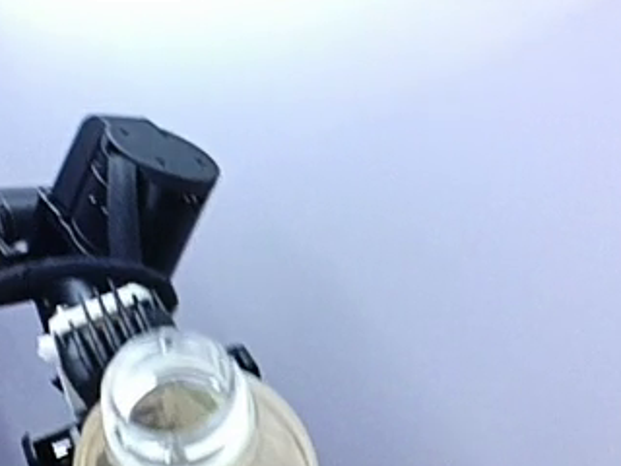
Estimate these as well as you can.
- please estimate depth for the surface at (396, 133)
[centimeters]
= 60.1
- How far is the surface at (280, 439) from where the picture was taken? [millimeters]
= 139
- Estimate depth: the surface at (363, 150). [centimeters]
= 60.1
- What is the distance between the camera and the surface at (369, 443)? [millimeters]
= 666
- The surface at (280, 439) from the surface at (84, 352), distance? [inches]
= 2.9
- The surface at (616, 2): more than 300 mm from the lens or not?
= Yes.
